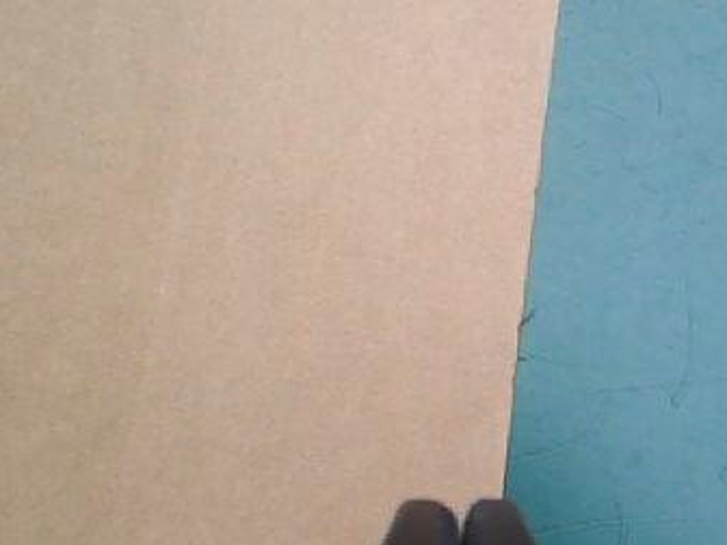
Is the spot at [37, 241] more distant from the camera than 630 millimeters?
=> no
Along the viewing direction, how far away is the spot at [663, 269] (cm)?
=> 28.7 centimeters
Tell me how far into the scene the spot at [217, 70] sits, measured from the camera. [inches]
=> 12.3 inches
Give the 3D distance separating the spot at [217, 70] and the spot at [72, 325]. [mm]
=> 83 millimeters
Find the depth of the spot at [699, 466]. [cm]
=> 27.7 centimeters
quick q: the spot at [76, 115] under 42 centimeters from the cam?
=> yes
